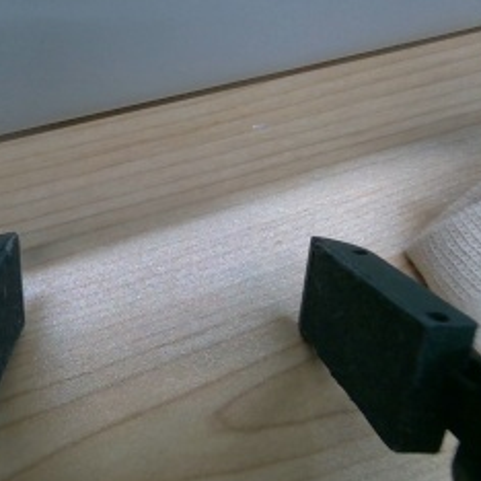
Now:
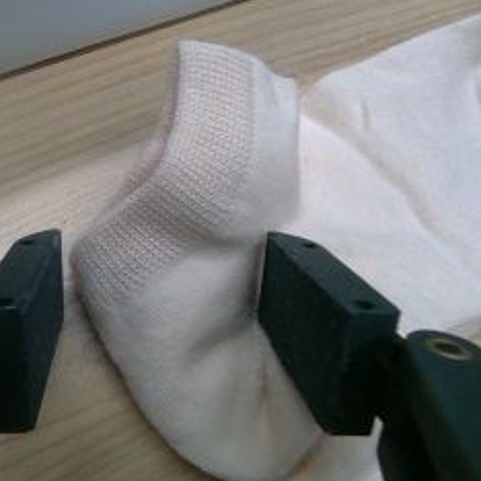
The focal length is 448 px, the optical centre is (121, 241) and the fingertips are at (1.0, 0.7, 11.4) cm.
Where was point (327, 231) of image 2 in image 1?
out of view
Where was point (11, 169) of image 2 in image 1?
[342, 151]
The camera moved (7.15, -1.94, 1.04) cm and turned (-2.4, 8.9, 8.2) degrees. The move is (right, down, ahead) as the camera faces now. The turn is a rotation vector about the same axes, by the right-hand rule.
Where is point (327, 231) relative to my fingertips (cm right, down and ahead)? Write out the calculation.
Match in image 1: out of view, so can't triangulate
Depth by eye ≈ 11.5 cm
Right of the camera = (x - centre x) × depth / focal length = (327 - 121) × 11.5 / 448 = 5.3 cm
Down from the camera = (y - centre y) × depth / focal length = (231 - 241) × 11.5 / 448 = -0.3 cm
From the fingertips = (right, down, depth) - fingertips = (5.3, -0.3, 11.5) - (1.0, 0.7, 11.4) = (4.3, -1.0, 0.1) cm
Between the fingers? maybe
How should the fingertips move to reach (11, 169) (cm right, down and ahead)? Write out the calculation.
Match in image 1: (342, 151)
Lens distortion: small
Corrected for the turn = (342, 151) rotated by (2.4, -8.9, -8.2) degrees = (248, 113)
Disparity in x = 248 - 11 = 237 px
Pixels from centre = 248 - 121 = 127 px
Depth = (focal length × move right - pixels from centre × move ahead) / disparity = (448 × 7.15 - 127 × 1.04) / 237 = (3203.2 - 132.08) / 237 = 3071.12 / 237 = 13.0 cm
Right of the camera = (x - centre x) × depth / focal length = (11 - 121) × 13.0 / 448 = -3.2 cm
Down from the camera = (y - centre y) × depth / focal length = (169 - 241) × 13.0 / 448 = -2.1 cm
From the fingertips = (right, down, depth) - fingertips = (-3.2, -2.1, 13.0) - (1.0, 0.7, 11.4) = (-4.2, -2.8, 1.6) cm
Between the fingers? no
